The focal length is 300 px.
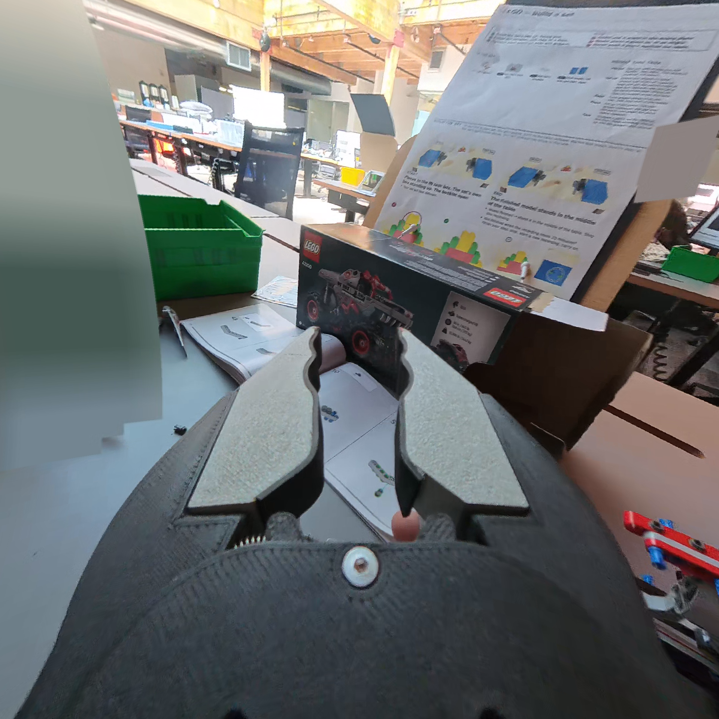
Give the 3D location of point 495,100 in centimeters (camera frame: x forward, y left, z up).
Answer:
(40.4, -18.2, 34.7)

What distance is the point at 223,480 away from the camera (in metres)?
0.07

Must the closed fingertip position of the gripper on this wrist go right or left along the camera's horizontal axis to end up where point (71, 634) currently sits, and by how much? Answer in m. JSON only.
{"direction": "left", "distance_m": 0.043}

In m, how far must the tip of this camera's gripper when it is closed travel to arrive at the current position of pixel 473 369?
0.21

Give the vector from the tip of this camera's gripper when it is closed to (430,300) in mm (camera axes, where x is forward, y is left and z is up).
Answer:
(128, -67, 41)

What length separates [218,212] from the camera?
58.1 centimetres

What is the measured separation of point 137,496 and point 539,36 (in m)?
0.65

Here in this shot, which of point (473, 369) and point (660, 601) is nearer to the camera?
point (660, 601)

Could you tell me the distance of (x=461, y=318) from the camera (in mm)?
268

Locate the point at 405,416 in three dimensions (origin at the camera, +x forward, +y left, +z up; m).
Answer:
(0.085, -0.013, -0.016)

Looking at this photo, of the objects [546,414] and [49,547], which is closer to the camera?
[49,547]

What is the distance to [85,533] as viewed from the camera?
0.19 meters

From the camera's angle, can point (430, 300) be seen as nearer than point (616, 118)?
Yes

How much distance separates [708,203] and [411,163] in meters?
3.45

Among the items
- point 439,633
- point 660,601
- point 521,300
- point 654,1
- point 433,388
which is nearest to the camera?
point 439,633

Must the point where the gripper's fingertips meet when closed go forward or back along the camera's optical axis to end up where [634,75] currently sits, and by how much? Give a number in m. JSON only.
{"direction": "forward", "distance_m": 0.194}

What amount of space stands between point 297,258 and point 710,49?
2.086ft

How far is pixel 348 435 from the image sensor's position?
0.29 metres

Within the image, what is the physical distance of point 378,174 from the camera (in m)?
2.09

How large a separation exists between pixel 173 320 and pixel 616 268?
509mm

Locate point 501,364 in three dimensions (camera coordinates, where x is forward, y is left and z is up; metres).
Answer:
(0.324, -0.153, -0.005)

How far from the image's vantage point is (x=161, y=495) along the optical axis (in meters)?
0.06

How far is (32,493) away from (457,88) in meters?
0.64

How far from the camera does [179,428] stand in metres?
0.26

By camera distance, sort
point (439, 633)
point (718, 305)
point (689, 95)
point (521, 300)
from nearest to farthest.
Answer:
point (439, 633), point (521, 300), point (689, 95), point (718, 305)

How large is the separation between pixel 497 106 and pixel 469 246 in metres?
0.19

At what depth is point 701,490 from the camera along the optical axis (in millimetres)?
304
